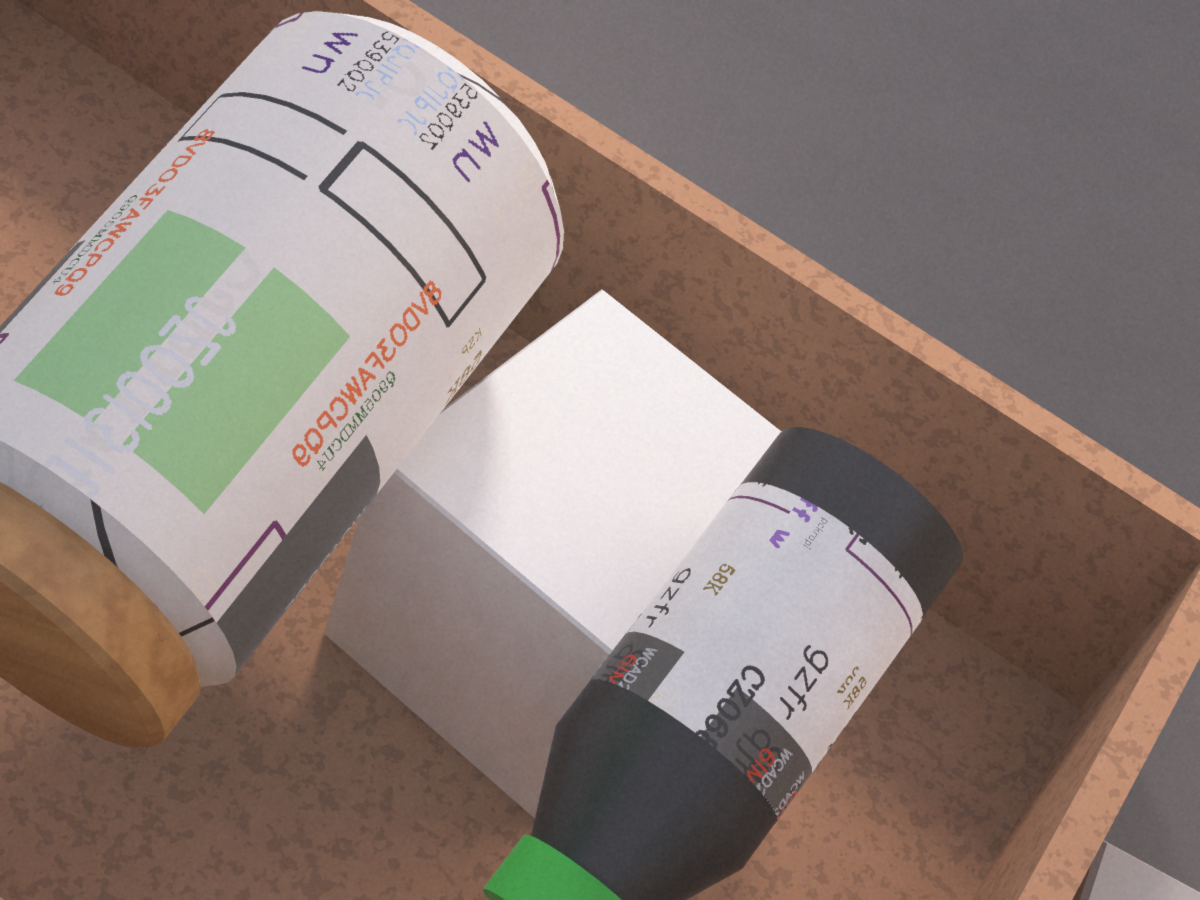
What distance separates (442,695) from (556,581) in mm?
56

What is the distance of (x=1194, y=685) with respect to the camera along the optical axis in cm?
58.3

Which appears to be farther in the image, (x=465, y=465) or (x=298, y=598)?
(x=298, y=598)

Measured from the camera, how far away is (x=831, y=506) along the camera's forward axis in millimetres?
426

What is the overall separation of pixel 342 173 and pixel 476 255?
32mm

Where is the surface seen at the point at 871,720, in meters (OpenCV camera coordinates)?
(0.068, 0.067, 0.543)

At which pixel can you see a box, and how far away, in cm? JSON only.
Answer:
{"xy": [538, 532], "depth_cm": 46.2}

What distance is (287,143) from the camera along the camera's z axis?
42.0 centimetres

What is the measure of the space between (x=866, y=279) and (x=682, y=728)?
0.874 feet

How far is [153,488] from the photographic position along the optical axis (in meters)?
0.389

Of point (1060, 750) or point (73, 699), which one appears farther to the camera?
point (1060, 750)

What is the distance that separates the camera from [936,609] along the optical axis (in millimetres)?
570

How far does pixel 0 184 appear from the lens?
0.576m

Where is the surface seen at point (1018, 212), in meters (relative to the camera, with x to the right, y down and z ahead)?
(0.132, -0.075, 0.686)

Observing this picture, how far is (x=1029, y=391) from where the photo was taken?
2.089ft

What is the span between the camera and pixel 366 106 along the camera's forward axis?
0.425m

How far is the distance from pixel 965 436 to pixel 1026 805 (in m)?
0.092

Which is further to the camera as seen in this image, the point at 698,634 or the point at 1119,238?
the point at 1119,238
